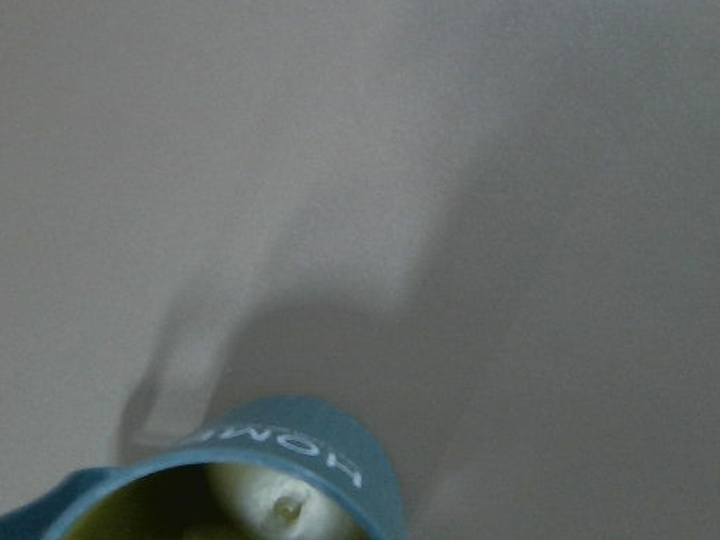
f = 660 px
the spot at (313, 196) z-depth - 22.5 centimetres
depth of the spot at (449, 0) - 22.1 centimetres
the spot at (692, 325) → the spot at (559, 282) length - 4.5 centimetres
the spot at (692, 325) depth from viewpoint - 21.9 centimetres
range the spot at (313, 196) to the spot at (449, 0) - 8.1 centimetres
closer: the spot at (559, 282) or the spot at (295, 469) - The spot at (295, 469)
